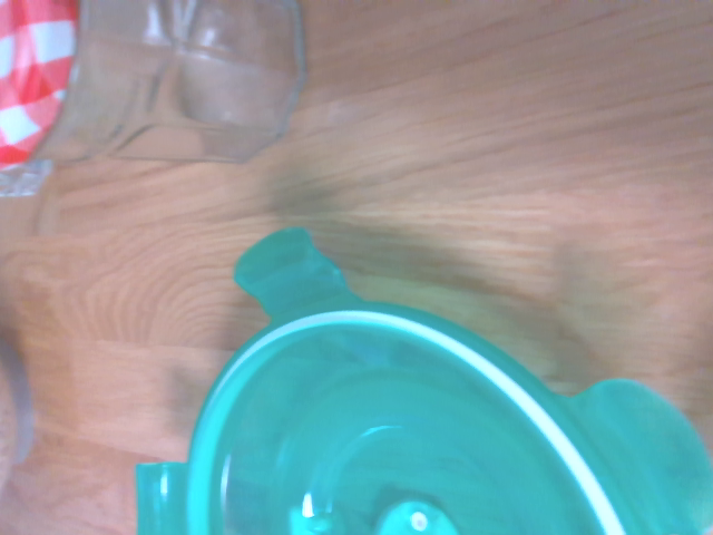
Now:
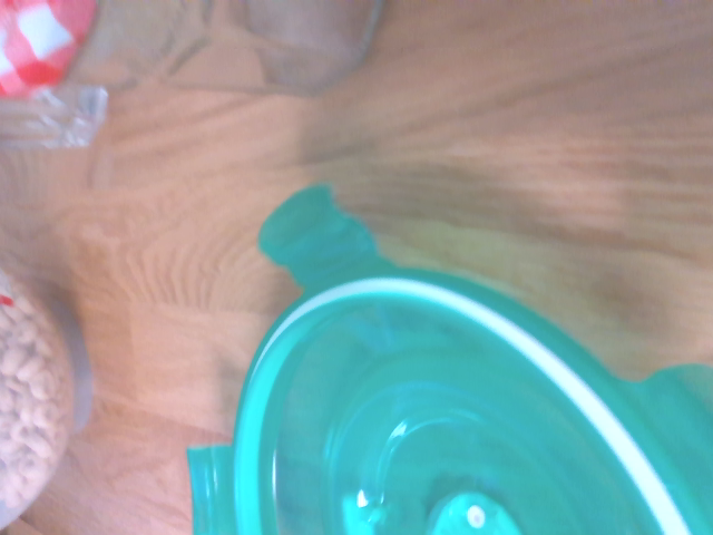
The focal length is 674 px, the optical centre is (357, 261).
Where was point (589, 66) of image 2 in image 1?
[455, 151]
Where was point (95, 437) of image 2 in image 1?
[35, 467]
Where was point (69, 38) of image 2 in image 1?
[37, 129]
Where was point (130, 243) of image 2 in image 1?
[74, 285]
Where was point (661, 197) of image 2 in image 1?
[508, 254]
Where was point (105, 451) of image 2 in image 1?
[45, 481]
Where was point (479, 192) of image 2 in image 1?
[376, 246]
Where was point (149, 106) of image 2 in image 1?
[94, 162]
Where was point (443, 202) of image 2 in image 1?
[348, 253]
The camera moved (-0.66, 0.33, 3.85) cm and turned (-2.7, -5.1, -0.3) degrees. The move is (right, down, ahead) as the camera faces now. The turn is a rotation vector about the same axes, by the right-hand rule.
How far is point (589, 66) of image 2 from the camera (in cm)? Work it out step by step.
Match in image 1: (455, 151)
Lens distortion: small
Without the rotation = (455, 151) rotated by (2.7, 5.1, 0.3) degrees = (519, 117)
Disparity in x = 519 - 589 = -70 px
Pixels from centre = 519 - 357 = 162 px
Depth = (focal length * move right - pixels from centre * move ahead) / disparity = (674 * (-0.66) - 162 * 3.85) / (-70) = (-444.84 - 623.7) / (-70) = -1068.54 / (-70) = 15.3 cm
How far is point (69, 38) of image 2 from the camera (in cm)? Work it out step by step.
Match in image 1: (37, 129)
Lens distortion: small
Without the rotation = (37, 129) rotated by (2.7, 5.1, 0.3) degrees = (106, 100)
Disparity in y = 100 - 38 = 62 px
Pixels from centre = 100 - 261 = -161 px
Depth = (focal length * move down - pixels from centre * move ahead) / disparity = (674 * 0.33 - (-161) * 3.85) / 62 = (222.42 - (-619.85)) / 62 = 842.27 / 62 = 13.6 cm
